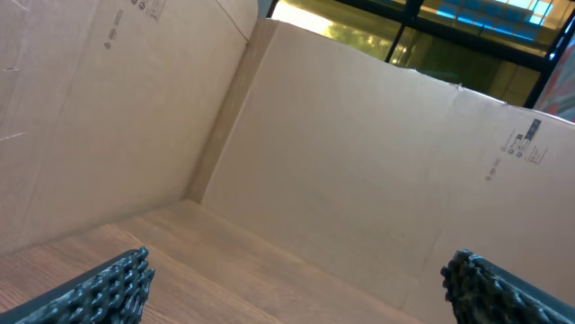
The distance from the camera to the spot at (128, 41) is 62.1 centimeters.
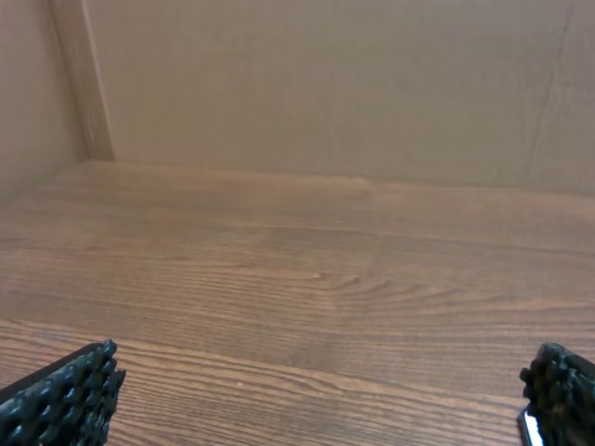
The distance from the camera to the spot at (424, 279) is 39.6 centimeters.
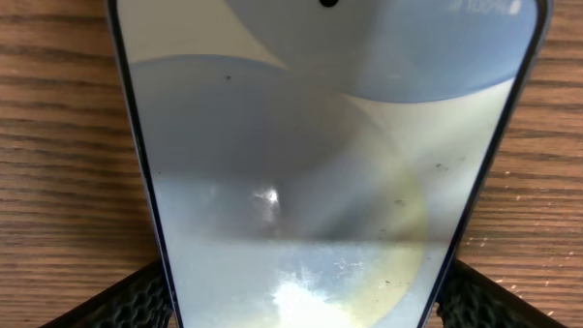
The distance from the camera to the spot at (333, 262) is 8.1 centimeters.
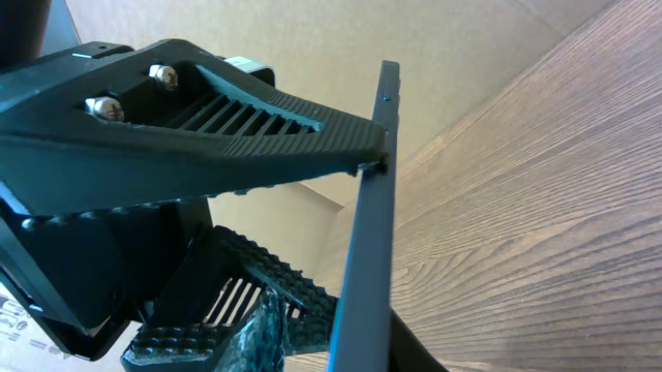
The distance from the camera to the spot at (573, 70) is 36.9 centimeters.
